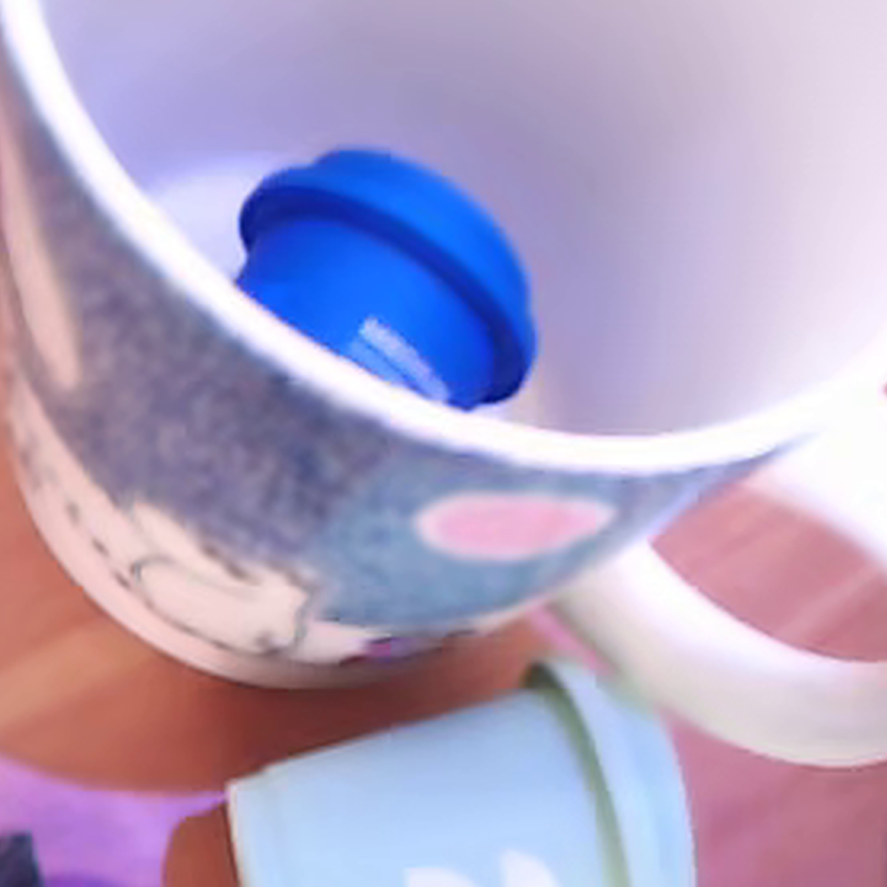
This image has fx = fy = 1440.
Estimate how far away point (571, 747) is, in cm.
14.5
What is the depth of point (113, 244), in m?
0.096
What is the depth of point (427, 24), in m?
0.163
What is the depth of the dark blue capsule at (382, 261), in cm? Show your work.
Actual size ~ 3.5 cm
Endpoints: (256, 188), (536, 351)
Size in the image = sqrt((536 - 256)**2 + (351 - 188)**2) = 324 px
Depth = focal length * actual size / size in the image = 1440 * 3.5 / 324 = 15.6 cm
